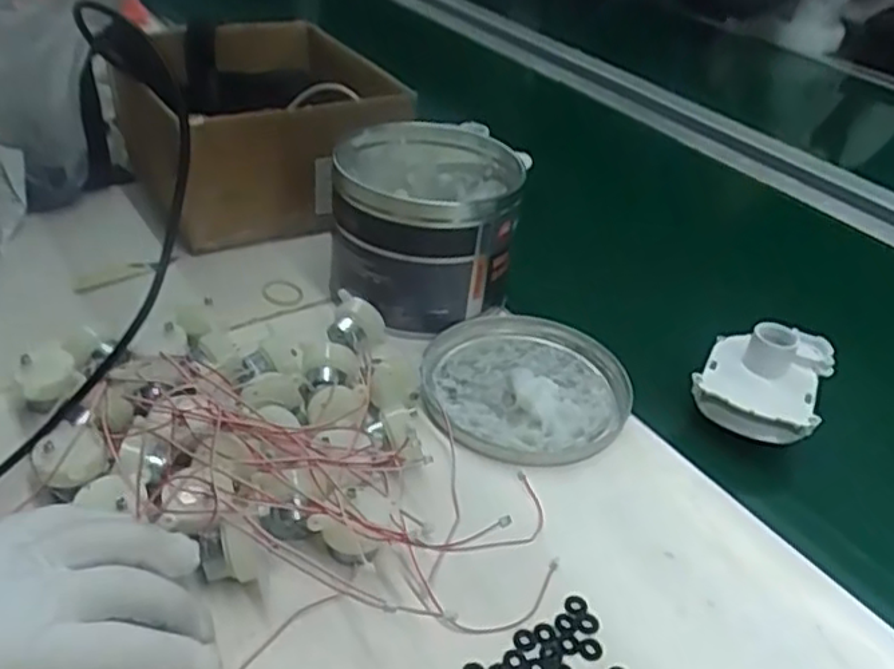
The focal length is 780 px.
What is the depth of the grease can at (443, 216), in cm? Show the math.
Opposite edges: (428, 121), (428, 338)
Physical size ~ 15.3 cm
Size in pixels = 338 - 121 = 217 px
Depth = focal length * physical size / size in pixels = 780 * 15.3 / 217 = 55.0 cm
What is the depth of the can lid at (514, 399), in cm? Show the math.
Opposite edges: (419, 388), (632, 388)
Physical size ~ 13.5 cm
Size in pixels = 632 - 419 = 213 px
Depth = focal length * physical size / size in pixels = 780 * 13.5 / 213 = 49.4 cm
